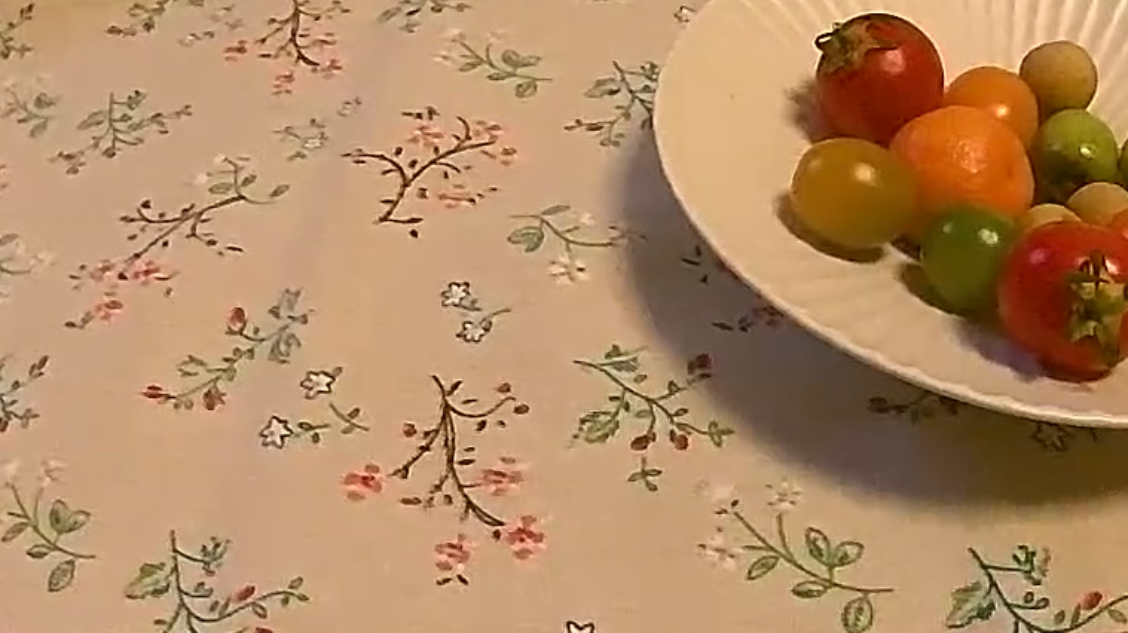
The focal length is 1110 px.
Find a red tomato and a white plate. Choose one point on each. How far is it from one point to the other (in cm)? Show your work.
Red tomato: at (1073, 299), depth ≈ 23.0 cm
White plate: at (734, 125), depth ≈ 30.2 cm
Gap in the image plane ≈ 9.1 cm
Depth gap = 30.2 - 23.0 = 7.2 cm
Total distance = √(gap in the image plane² + depth gap²) = √(9.1² + 7.2²) = 11.6 cm
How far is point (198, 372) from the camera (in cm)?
29.1
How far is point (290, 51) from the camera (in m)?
0.382
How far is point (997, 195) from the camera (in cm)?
27.8
